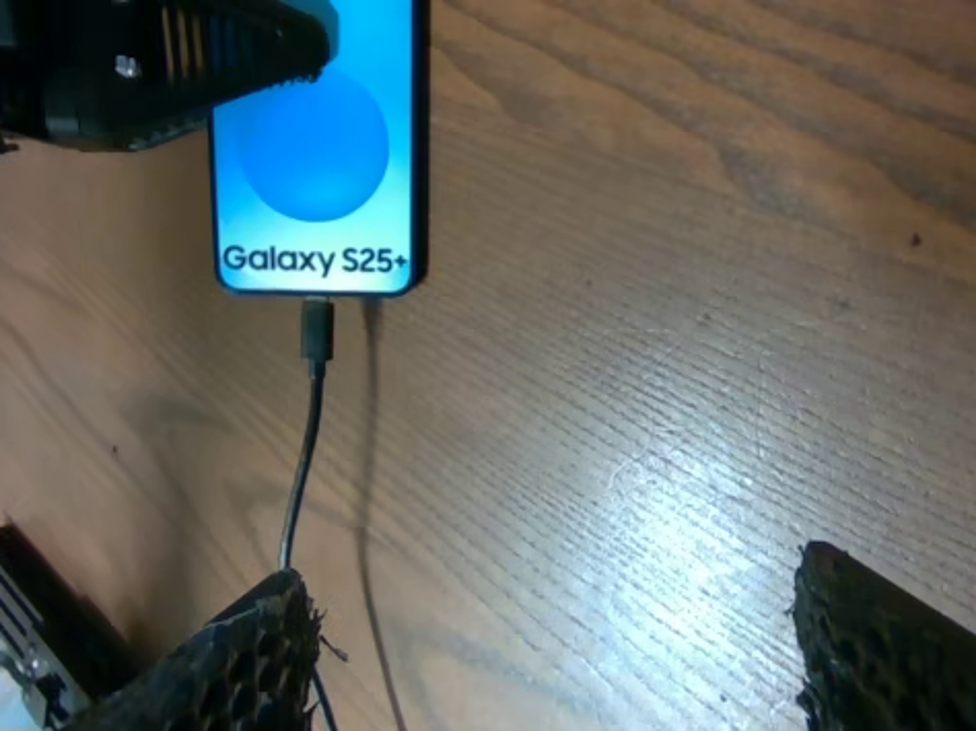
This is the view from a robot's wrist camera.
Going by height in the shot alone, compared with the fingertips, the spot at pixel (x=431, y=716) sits lower.
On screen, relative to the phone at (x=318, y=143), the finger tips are lower.
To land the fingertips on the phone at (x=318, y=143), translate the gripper 8.2 centimeters left, 4.4 centimeters up and 18.8 centimeters forward.
